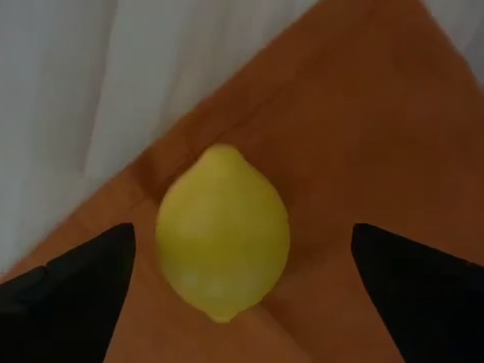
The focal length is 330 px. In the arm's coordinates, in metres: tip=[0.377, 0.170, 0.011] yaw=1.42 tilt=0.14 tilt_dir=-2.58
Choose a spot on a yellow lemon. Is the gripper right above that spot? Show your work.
Yellow lemon: at (222, 232)
Spot straight below the gripper: (246, 241)
Offset right in the image ≈ -0.007 m
Offset up in the image ≈ 0.010 m
Image right, in the arm's axes = (cos(yaw), sin(yaw)) = (cos(1.42), sin(1.42)) = (0.150, 0.989)
Image up, in the arm's axes = (-sin(yaw), cos(yaw)) = (-0.989, 0.150)
Move = offset right × image right + offset up × image up = -0.007 × (0.150, 0.989) + 0.010 × (-0.989, 0.150) = (-0.011, -0.005) m
Goal = tip + move = (0.377, 0.170) + (-0.011, -0.005) = (0.366, 0.165) m
Distance to move = √((-0.011)² + (-0.005)²) = 0.012 m
Lined up (within 0.02 m)? 0.012 < 0.02, so yes
